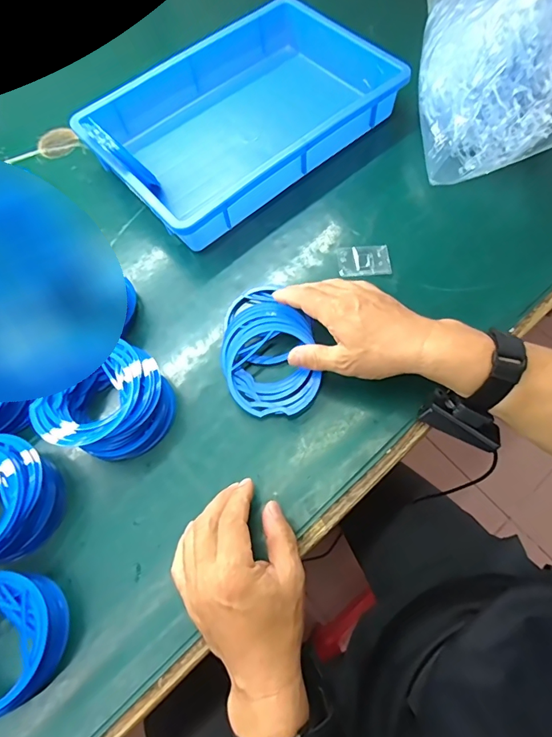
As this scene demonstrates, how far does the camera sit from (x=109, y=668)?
36.4cm

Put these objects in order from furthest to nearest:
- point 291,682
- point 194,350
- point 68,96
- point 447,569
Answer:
point 68,96 > point 447,569 > point 194,350 > point 291,682

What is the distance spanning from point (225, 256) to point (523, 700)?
470 millimetres

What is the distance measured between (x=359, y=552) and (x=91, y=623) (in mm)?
396

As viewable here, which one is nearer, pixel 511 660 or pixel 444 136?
pixel 511 660

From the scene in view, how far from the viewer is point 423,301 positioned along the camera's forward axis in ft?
1.509

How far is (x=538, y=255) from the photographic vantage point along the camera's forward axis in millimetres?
478

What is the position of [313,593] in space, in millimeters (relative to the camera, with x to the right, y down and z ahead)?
(93, 548, 1072)

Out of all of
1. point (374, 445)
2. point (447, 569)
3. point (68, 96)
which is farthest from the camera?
point (68, 96)

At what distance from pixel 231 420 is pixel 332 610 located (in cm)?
83.9

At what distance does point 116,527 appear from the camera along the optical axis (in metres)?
0.408

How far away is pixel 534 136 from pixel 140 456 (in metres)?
0.559

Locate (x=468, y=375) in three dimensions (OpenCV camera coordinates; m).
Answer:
(0.158, 0.006, 0.350)

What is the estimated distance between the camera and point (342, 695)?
1.631ft

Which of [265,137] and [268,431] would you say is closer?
[268,431]

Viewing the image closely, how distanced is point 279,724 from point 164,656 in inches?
4.50

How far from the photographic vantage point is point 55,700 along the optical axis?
1.172 ft

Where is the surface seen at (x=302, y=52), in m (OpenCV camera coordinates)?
(0.039, -0.471, 0.626)

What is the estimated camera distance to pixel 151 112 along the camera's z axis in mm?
583

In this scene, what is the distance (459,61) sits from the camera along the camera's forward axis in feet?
1.573

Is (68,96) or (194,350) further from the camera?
(68,96)

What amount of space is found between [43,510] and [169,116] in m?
0.528

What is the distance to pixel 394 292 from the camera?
0.471 metres
